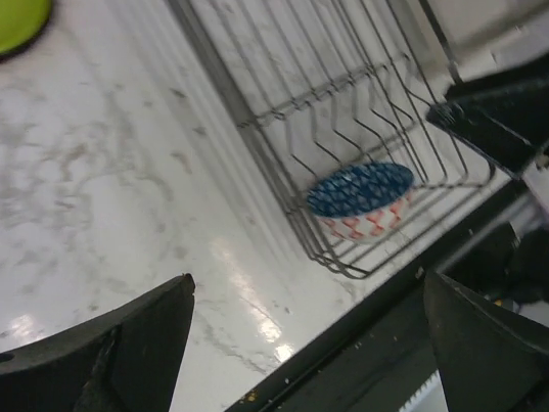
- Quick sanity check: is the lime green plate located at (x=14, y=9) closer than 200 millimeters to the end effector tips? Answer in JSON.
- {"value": false}
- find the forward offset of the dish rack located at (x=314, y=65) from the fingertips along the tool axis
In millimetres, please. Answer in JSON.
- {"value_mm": 399}
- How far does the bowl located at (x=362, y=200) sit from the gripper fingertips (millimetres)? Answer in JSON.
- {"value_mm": 336}
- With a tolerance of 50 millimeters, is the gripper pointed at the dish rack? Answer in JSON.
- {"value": false}
